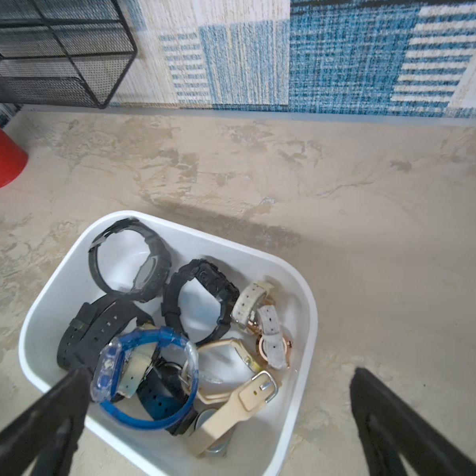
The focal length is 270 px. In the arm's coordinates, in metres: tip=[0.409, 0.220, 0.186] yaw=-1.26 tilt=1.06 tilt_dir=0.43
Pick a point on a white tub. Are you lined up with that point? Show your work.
White tub: pixel (154, 450)
Spot straight below the gripper: (257, 409)
Error right in the image: about -0.074 m
Error up in the image: about -0.025 m
Image right, in the arm's axes = (cos(yaw), sin(yaw)) = (cos(-1.26), sin(-1.26)) = (0.306, -0.952)
Image up, in the arm's axes = (-sin(yaw), cos(yaw)) = (0.952, 0.306)
Move = error right * image right + error up * image up = -0.074 * (0.306, -0.952) + (-0.025) * (0.952, 0.306) = (-0.046, 0.063) m
Target = tip + move = (0.409, 0.220) + (-0.046, 0.063) = (0.363, 0.283) m
Length of the move = sqrt((-0.046)^2 + 0.063^2) = 0.078 m
Lined up (within 0.02 m)? 0.078 >= 0.02, so no
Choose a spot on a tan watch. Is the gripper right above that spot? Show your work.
Tan watch: pixel (252, 395)
Spot straight below the gripper: (257, 409)
Error right in the image: about -0.004 m
Error up in the image: about 0.008 m
Image right, in the arm's axes = (cos(yaw), sin(yaw)) = (cos(-1.26), sin(-1.26)) = (0.306, -0.952)
Image up, in the arm's axes = (-sin(yaw), cos(yaw)) = (0.952, 0.306)
Move = error right * image right + error up * image up = -0.004 * (0.306, -0.952) + 0.008 * (0.952, 0.306) = (0.006, 0.006) m
Target = tip + move = (0.409, 0.220) + (0.006, 0.006) = (0.415, 0.226) m
Length of the move = sqrt(0.006^2 + 0.006^2) = 0.008 m
Lined up (within 0.02 m)? 0.008 < 0.02, so yes
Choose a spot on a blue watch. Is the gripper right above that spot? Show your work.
Blue watch: pixel (104, 384)
Spot straight below the gripper: (257, 409)
Error right in the image: about -0.100 m
Error up in the image: about 0.011 m
Image right, in the arm's axes = (cos(yaw), sin(yaw)) = (cos(-1.26), sin(-1.26)) = (0.306, -0.952)
Image up, in the arm's axes = (-sin(yaw), cos(yaw)) = (0.952, 0.306)
Move = error right * image right + error up * image up = -0.100 * (0.306, -0.952) + 0.011 * (0.952, 0.306) = (-0.020, 0.099) m
Target = tip + move = (0.409, 0.220) + (-0.020, 0.099) = (0.389, 0.319) m
Length of the move = sqrt((-0.020)^2 + 0.099^2) = 0.101 m
Lined up (within 0.02 m)? 0.101 >= 0.02, so no
